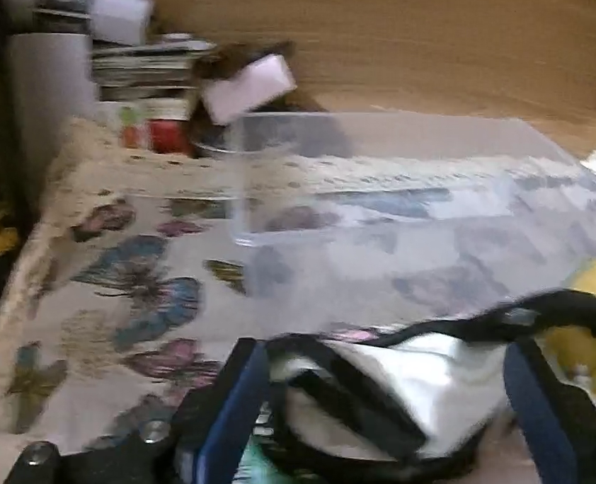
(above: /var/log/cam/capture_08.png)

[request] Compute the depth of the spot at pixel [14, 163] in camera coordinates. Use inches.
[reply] 9.0
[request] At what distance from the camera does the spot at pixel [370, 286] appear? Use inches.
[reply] 9.1
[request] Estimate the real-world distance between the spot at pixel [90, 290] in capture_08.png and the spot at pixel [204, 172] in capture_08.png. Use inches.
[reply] 5.4
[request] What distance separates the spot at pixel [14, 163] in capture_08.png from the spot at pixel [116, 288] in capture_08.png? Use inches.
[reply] 4.1
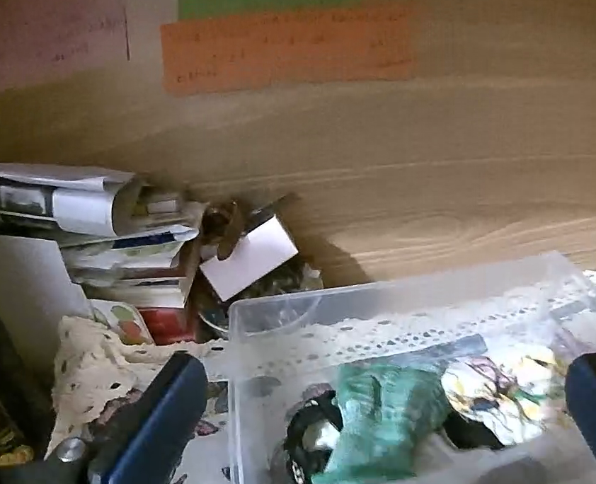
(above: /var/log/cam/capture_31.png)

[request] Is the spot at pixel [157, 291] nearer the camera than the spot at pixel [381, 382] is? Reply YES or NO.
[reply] NO.
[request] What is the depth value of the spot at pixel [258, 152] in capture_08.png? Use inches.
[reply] 13.8
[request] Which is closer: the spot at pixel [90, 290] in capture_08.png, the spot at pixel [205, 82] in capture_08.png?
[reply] spot at pixel [90, 290] in capture_08.png
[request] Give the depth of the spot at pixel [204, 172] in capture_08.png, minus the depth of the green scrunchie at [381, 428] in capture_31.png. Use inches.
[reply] 5.1
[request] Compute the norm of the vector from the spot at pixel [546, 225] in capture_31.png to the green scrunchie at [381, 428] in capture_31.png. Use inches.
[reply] 13.4
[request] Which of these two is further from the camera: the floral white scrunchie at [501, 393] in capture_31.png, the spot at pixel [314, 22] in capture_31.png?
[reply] spot at pixel [314, 22] in capture_31.png
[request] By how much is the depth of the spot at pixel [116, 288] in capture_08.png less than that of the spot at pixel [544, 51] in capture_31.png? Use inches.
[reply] 3.0
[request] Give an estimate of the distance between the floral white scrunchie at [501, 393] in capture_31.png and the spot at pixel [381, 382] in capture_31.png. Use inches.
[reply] 2.8
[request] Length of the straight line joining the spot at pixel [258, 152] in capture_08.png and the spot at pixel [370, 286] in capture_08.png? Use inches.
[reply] 6.7
